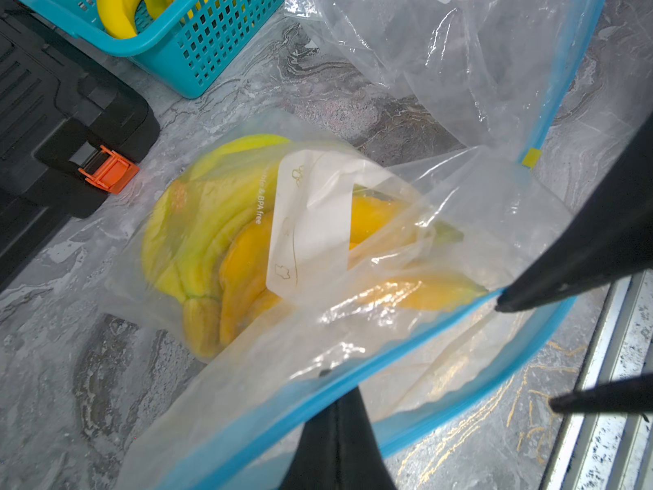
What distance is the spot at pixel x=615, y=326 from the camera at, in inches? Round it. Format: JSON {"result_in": 10}
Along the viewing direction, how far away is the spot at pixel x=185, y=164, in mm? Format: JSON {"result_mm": 309}
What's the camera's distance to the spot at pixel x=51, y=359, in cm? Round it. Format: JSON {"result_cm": 28}
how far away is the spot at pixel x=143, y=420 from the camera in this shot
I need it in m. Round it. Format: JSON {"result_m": 0.26}
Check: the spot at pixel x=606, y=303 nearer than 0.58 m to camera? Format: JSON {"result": true}
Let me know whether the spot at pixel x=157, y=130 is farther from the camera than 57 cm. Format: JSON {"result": false}
